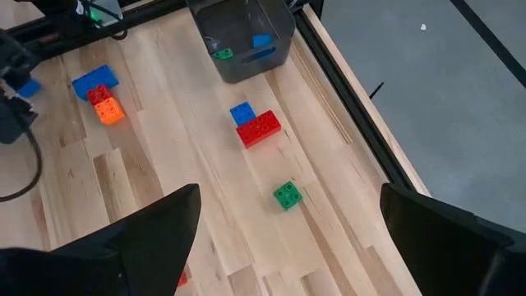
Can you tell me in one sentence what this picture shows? A gripper's dark fingers frame a wooden tabletop scattered with colourful toy bricks and a dark open container.
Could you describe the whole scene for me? A light wooden work surface is seen from above, with toy building bricks in several colours spread across it and a dark open container holding a few more. Black gripper fingers reach in from the lower edge, and some dark equipment with a cable sits at the left. Beyond the table's edge there is a plain grey floor.
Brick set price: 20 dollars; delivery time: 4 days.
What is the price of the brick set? The brick set costs 20 dollars.
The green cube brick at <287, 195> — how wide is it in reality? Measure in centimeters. 3.3
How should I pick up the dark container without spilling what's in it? Keep it upright and lift gently.
